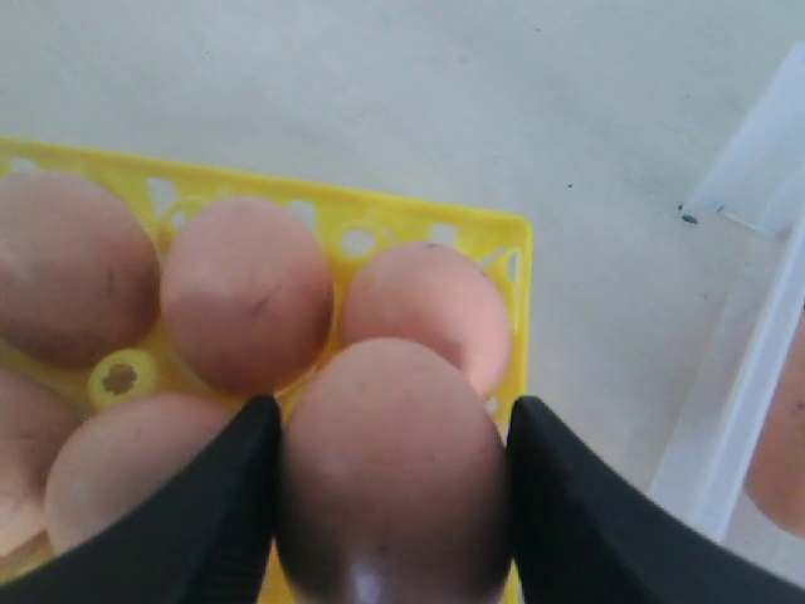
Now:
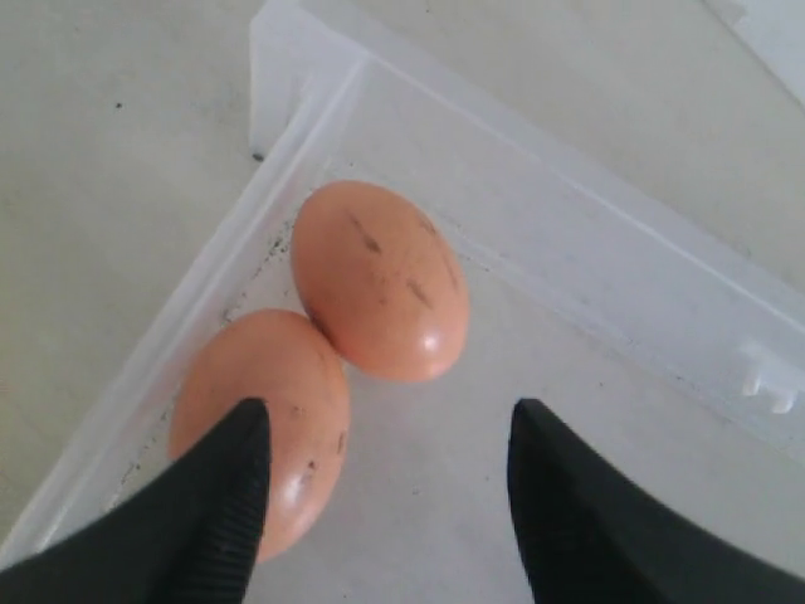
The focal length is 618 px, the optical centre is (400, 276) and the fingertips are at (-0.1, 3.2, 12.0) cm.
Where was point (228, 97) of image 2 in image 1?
[651, 176]
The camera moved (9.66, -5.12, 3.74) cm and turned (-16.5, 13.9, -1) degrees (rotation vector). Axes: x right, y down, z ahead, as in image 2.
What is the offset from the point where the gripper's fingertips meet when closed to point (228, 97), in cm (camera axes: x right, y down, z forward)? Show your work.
Match in image 1: (651, 176)
Lens distortion: small
Corrected for the turn = (651, 176) rotated by (16.5, -13.9, 1) degrees = (506, -4)
Shift in x = 506 - 228 = 278 px
Pixels from centre = 506 - 400 = 106 px
Depth = (focal length * move right - pixels from centre * move ahead) / shift = (618 * 9.66 - 106 * 3.74) / 278 = (5969.88 - 396.44) / 278 = 5573.44 / 278 = 20.0 cm
Right of the camera = (x - centre x) * depth / focal length = (228 - 400) * 20.0 / 618 = -5.6 cm
Down from the camera = (y - centre y) * depth / focal length = (97 - 276) * 20.0 / 618 = -5.8 cm
Offset = (right, down, depth) - fingertips = (-5.6, -5.8, 20.0) - (-0.1, 3.2, 12.0) = (-5.5, -9.0, 8.0) cm
Between the fingers? no
